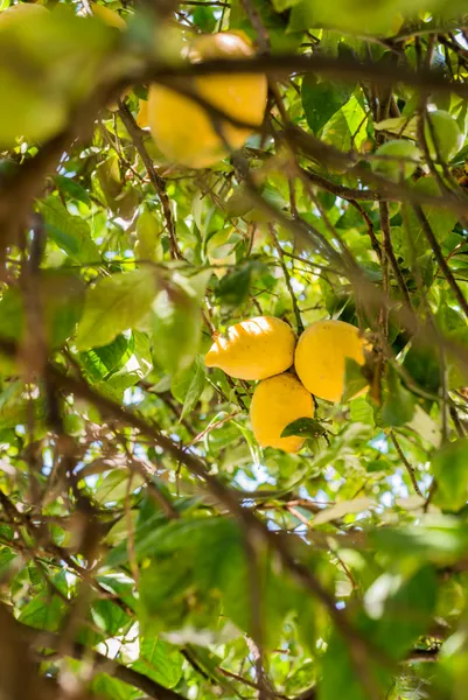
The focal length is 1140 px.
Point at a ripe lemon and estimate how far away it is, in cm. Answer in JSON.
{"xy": [217, 90], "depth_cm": 64.0}
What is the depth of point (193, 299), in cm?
61.7
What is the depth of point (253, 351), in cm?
87.7
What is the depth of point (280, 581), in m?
0.534
